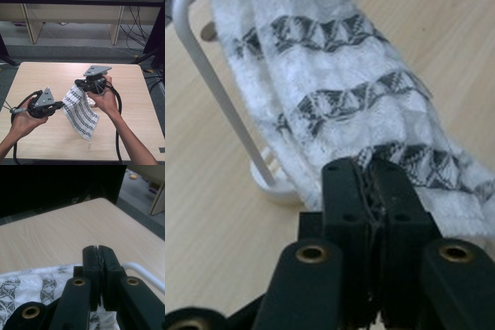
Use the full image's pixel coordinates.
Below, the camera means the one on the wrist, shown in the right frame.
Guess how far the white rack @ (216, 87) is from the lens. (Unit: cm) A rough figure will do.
22 centimetres
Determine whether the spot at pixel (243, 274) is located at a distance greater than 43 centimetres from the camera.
nope
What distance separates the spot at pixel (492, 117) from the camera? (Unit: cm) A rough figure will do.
34 centimetres
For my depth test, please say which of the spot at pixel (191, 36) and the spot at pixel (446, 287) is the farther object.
the spot at pixel (191, 36)
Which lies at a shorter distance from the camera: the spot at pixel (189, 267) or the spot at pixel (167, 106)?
the spot at pixel (189, 267)
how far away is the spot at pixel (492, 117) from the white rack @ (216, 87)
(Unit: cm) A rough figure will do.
24 centimetres
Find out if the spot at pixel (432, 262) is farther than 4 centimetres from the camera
yep
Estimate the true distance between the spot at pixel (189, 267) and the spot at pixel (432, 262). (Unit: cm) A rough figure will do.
29 centimetres
